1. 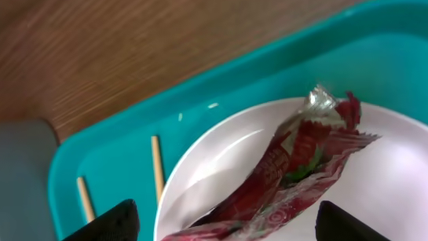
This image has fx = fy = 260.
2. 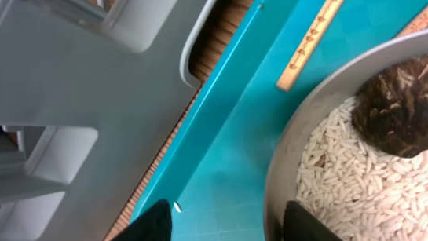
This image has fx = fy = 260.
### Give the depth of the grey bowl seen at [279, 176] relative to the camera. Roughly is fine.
about 97 mm

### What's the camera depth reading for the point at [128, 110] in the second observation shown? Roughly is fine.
about 112 mm

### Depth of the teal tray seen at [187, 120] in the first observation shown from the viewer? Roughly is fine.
about 176 mm

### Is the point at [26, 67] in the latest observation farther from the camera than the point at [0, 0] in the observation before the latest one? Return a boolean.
false

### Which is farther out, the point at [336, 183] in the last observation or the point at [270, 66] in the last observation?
the point at [270, 66] in the last observation

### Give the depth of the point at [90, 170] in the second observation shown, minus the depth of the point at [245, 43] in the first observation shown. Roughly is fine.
-47 mm

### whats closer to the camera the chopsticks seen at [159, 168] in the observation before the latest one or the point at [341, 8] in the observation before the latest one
the point at [341, 8] in the observation before the latest one

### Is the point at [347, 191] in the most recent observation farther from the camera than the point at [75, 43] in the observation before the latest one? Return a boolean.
false

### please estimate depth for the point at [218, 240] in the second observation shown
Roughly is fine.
about 141 mm

